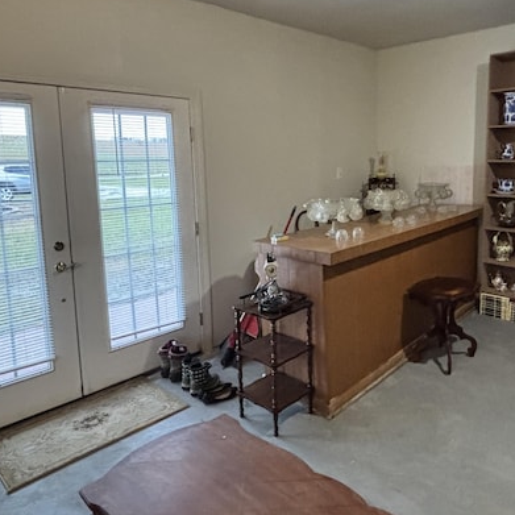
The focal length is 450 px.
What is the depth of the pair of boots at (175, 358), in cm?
313.3
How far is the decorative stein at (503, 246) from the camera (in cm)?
418.0
